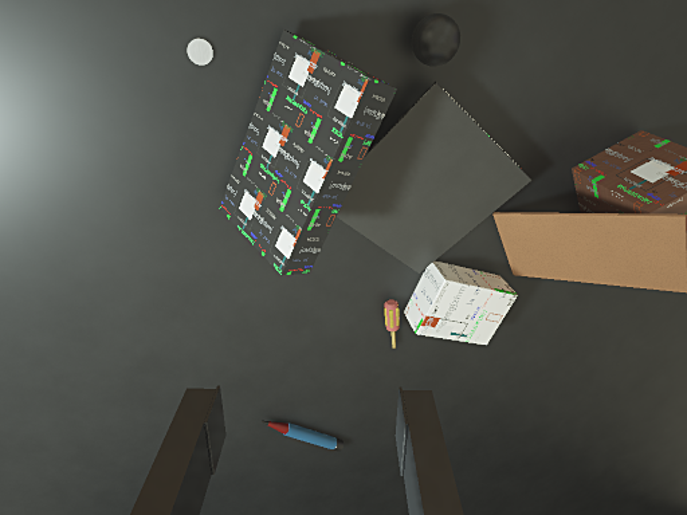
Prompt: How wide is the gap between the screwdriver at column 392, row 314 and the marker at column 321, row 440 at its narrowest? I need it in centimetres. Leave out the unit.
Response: 18

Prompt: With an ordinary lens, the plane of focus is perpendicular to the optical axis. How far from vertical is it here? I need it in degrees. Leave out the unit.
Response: 56

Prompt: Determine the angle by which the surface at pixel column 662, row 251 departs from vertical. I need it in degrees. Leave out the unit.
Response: 40

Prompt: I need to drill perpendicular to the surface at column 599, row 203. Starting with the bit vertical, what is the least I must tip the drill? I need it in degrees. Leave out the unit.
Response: 90

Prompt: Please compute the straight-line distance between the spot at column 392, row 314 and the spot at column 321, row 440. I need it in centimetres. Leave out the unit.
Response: 23

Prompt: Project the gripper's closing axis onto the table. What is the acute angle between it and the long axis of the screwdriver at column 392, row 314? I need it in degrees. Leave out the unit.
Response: 83

